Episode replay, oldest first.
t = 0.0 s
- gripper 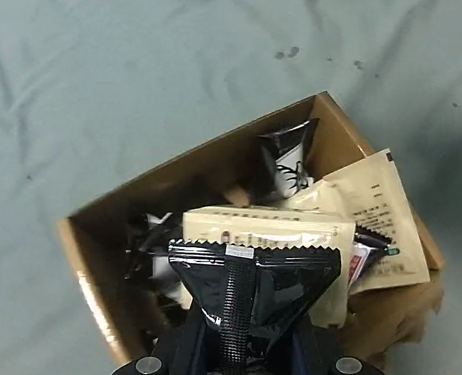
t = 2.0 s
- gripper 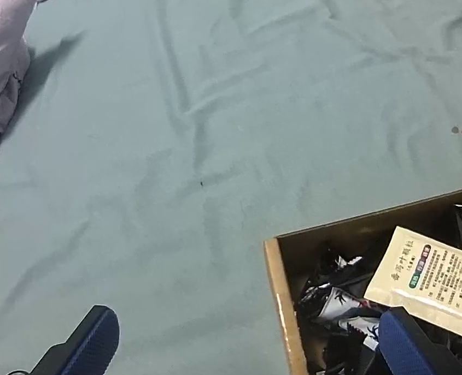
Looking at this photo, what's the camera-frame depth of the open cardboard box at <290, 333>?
approximately 15.3 centimetres
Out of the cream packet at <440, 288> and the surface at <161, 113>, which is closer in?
the cream packet at <440, 288>
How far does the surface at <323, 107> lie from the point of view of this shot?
approximately 30.8 centimetres
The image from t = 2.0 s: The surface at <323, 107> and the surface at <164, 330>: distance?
approximately 24.4 centimetres
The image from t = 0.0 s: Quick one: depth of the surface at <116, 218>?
approximately 18.8 centimetres
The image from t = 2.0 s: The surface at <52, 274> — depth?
approximately 28.1 centimetres
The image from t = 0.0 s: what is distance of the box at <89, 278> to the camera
approximately 15.4 centimetres
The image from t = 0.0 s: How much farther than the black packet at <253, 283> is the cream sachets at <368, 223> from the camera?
approximately 7.5 centimetres
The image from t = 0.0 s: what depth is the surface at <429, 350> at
approximately 20.0 centimetres
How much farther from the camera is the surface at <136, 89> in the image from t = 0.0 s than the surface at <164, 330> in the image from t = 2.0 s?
4.4 centimetres
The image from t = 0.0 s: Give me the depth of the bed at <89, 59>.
approximately 29.8 centimetres
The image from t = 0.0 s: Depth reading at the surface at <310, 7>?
approximately 31.4 centimetres
